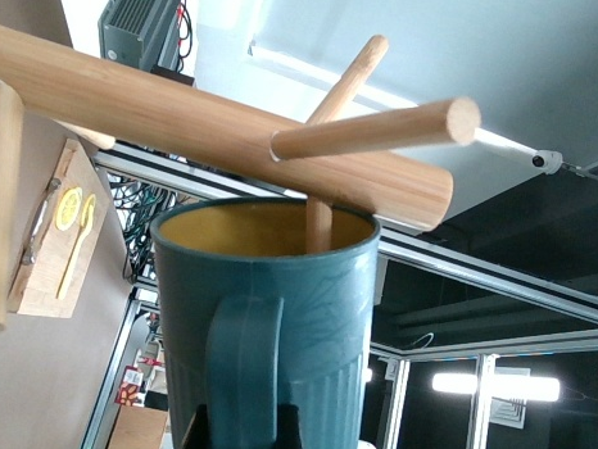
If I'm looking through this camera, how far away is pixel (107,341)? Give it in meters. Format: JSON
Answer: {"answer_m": 1.652}
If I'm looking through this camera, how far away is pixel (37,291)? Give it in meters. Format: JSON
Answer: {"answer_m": 0.663}
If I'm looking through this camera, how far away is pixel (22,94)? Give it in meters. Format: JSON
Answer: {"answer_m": 0.157}
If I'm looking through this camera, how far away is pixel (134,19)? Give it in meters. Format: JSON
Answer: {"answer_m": 0.680}
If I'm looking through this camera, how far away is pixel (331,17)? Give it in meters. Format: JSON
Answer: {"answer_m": 2.776}
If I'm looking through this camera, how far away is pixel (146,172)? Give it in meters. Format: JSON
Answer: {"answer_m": 0.788}
